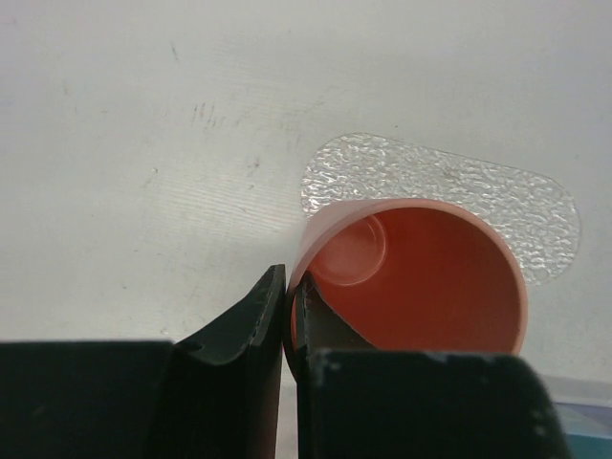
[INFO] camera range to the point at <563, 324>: 38.8 cm
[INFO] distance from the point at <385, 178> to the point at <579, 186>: 20.9 cm
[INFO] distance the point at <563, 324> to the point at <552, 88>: 24.8 cm
